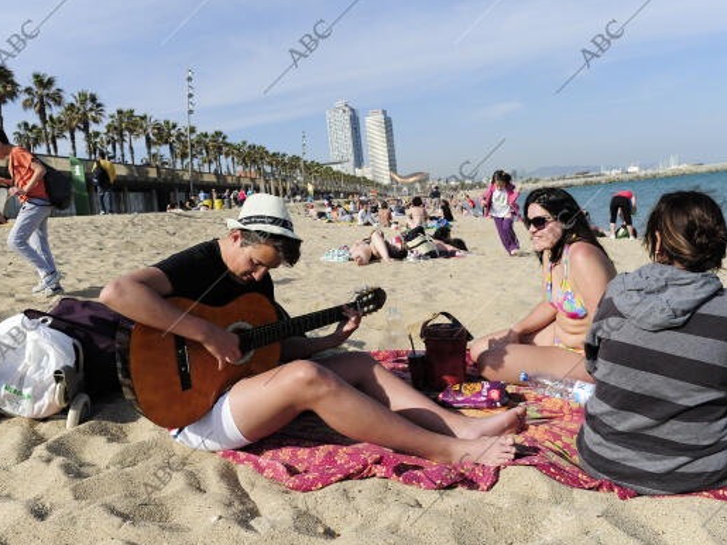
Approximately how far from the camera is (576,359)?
10.3 feet

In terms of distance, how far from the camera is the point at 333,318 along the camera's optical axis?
2.92 meters

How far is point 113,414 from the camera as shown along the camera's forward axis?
3151 mm

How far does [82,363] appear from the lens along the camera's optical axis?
3134 mm

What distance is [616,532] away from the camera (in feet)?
6.19

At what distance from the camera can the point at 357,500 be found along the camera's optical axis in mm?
2195

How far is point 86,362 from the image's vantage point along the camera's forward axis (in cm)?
320

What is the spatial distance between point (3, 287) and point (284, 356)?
4761mm

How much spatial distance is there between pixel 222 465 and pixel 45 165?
16.6 feet

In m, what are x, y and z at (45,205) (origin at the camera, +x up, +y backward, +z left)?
(0.75, -6.01, 3.54)

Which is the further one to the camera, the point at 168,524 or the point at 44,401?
the point at 44,401

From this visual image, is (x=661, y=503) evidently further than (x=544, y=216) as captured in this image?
No

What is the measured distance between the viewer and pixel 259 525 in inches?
80.2

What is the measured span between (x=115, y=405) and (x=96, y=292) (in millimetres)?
3598

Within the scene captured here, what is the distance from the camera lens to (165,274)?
241 cm

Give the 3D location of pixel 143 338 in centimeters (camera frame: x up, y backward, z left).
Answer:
(-28, -232, 94)

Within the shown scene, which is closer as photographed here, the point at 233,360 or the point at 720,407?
the point at 720,407

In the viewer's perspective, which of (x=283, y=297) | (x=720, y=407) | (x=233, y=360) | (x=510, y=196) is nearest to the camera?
(x=720, y=407)

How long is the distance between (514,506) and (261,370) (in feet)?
4.40

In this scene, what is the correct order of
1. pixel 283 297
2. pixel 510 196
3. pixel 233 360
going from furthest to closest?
1. pixel 510 196
2. pixel 283 297
3. pixel 233 360

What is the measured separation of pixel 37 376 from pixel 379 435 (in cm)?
192

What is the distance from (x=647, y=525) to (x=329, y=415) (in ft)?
4.31

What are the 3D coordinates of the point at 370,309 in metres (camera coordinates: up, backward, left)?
(-0.21, -3.05, -0.04)
